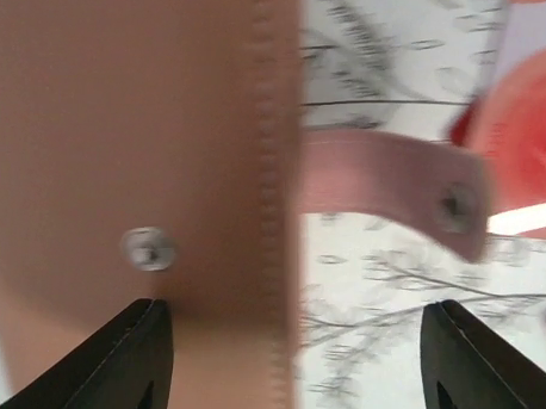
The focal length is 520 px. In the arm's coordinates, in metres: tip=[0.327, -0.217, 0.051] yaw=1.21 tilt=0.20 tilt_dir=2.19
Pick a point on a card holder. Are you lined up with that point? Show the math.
Card holder: at (117, 49)
Where the gripper would land: (297, 318)
Error right in the picture ≈ -0.028 m
Error up in the picture ≈ 0.051 m
Picture right, in the arm's axes = (cos(yaw), sin(yaw)) = (cos(1.21), sin(1.21)) = (0.353, 0.936)
Picture up, in the arm's axes = (-sin(yaw), cos(yaw)) = (-0.936, 0.353)
Move = error right × picture right + error up × picture up = -0.028 × (0.353, 0.936) + 0.051 × (-0.936, 0.353) = (-0.058, -0.008) m
New position = tip + move = (0.327, -0.217) + (-0.058, -0.008) = (0.269, -0.225) m
Length of the move = √((-0.058)² + (-0.008)²) = 0.059 m
Lined up (within 0.02 m)? 0.059 ≥ 0.02, so no
